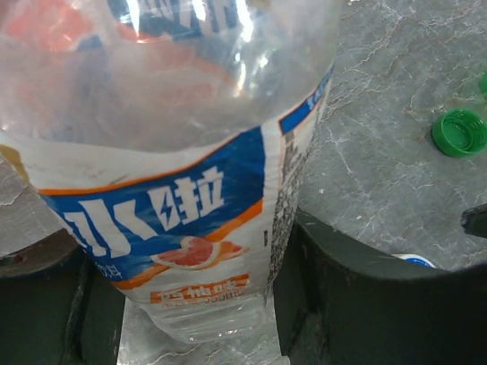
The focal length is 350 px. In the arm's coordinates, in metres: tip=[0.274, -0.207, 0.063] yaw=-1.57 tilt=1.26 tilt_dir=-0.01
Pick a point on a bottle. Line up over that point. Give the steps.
Bottle: pixel (145, 74)
Where the gripper would land: (201, 197)
Error right in the picture ≈ -0.015 m
Error up in the picture ≈ -0.004 m
Picture right, in the arm's axes = (cos(yaw), sin(yaw)) = (cos(-1.57), sin(-1.57)) = (0.001, -1.000)
Picture up, in the arm's axes = (-sin(yaw), cos(yaw)) = (1.000, 0.001)
Move = error right · picture right + error up · picture up = -0.015 · (0.001, -1.000) + (-0.004) · (1.000, 0.001) = (-0.004, 0.015) m
New position = tip + move = (0.274, -0.207) + (-0.004, 0.015) = (0.270, -0.192) m
Distance to move = √((-0.004)² + 0.015²) = 0.016 m
Lined up before moving (within 0.02 m)? 0.016 < 0.02, so yes
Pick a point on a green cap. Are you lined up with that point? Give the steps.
Green cap: pixel (460, 131)
Where the gripper would land: (201, 197)
Error right in the picture ≈ 0.171 m
Error up in the picture ≈ 0.060 m
Picture right, in the arm's axes = (cos(yaw), sin(yaw)) = (cos(-1.57), sin(-1.57)) = (0.001, -1.000)
Picture up, in the arm's axes = (-sin(yaw), cos(yaw)) = (1.000, 0.001)
Move = error right · picture right + error up · picture up = 0.171 · (0.001, -1.000) + 0.060 · (1.000, 0.001) = (0.060, -0.171) m
New position = tip + move = (0.274, -0.207) + (0.060, -0.171) = (0.334, -0.378) m
Distance to move = √(0.060² + (-0.171)²) = 0.181 m
Lined up (within 0.02 m)? 0.181 ≥ 0.02, so no
